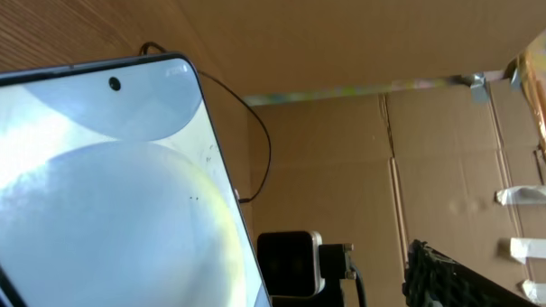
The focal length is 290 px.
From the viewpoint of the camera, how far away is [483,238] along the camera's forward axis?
81.0 centimetres

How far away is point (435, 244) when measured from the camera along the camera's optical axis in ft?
2.709

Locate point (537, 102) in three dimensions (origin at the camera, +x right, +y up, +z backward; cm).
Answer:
(78.8, 15.2, -85.5)

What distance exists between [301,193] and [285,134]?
197 millimetres

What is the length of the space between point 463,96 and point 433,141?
0.564 feet

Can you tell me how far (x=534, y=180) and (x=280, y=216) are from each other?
74.0cm

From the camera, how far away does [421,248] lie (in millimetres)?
90

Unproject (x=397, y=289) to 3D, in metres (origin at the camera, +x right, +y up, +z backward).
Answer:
(0.352, -0.384, -0.818)

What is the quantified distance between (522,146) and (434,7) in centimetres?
56.6

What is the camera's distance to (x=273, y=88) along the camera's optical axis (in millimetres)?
880

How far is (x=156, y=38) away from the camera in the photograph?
42.0 centimetres

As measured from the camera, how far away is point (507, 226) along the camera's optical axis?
2.649ft

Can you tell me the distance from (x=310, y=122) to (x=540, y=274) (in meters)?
0.758

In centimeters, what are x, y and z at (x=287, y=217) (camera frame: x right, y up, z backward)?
(4.5, -19.5, -90.0)

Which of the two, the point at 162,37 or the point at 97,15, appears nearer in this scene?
the point at 97,15

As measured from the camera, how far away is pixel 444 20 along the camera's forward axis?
1.975 feet

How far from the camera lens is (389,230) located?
850 mm

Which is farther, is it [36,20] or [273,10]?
[273,10]

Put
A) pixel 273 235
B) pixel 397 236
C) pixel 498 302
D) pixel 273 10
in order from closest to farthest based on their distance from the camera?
1. pixel 498 302
2. pixel 273 235
3. pixel 273 10
4. pixel 397 236

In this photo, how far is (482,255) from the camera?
0.803m

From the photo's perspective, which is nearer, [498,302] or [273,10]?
[498,302]

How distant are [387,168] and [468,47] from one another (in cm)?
37.7

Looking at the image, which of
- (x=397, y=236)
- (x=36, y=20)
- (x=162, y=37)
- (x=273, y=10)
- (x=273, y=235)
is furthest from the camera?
(x=397, y=236)
